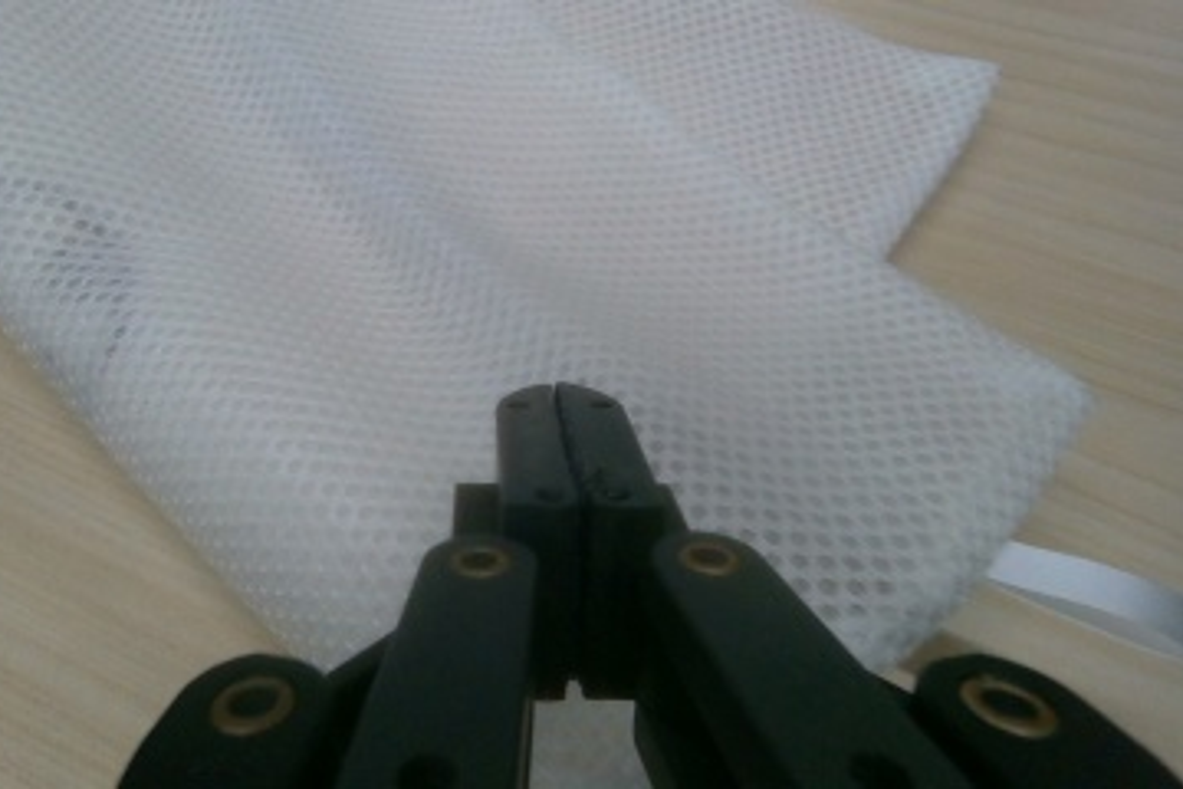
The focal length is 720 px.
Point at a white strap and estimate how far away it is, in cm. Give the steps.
Pixel: (1092, 583)
Opposite edges: (1085, 619), (1106, 567)
Size in the image = sqrt((1106 - 1085)**2 + (619 - 567)**2) = 56 px
Physical size ~ 1.2 cm
Depth = focal length * physical size / size in the image = 720 * 1.2 / 56 = 15.4 cm
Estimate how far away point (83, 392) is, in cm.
15.4
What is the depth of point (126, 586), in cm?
15.2
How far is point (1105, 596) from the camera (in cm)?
14.4
